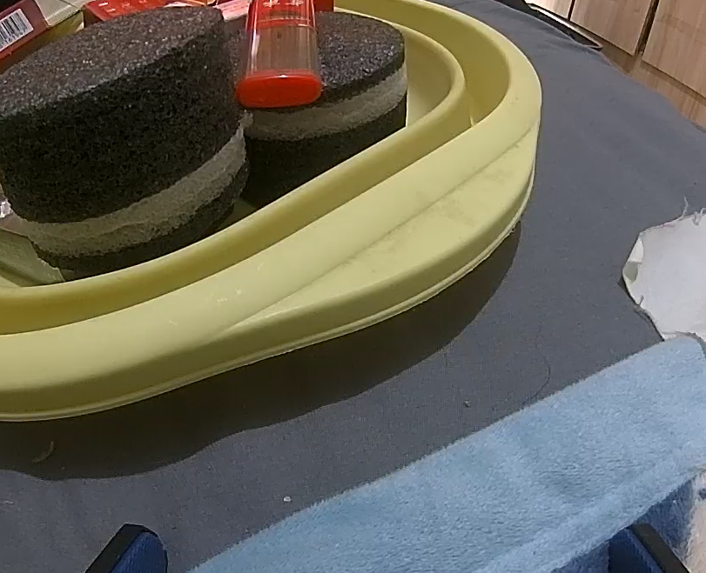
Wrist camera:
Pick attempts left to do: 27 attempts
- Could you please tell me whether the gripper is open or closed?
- The gripper appears to be open, with its two fingertips far apart at the bottom edge of the photo.
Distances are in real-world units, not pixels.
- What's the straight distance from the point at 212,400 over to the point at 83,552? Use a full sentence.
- The point at 212,400 and the point at 83,552 sit about 5.9 centimeters from each other.
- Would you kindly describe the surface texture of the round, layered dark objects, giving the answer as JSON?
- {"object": "round layered dark objects", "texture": "porous and sponge-like"}
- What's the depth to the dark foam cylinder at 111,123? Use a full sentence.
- The dark foam cylinder at 111,123 sits 12.6 centimeters from the camera.
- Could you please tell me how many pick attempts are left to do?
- 27 attempts
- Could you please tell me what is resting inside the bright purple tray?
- The tray is actually yellow-green, and it holds round layered sponge-like pieces along with some red items.
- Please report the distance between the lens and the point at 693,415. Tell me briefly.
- The camera depth at the point at 693,415 is 13.8 centimeters.
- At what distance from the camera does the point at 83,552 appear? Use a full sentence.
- The point at 83,552 appears at a camera distance of 12.2 centimeters.
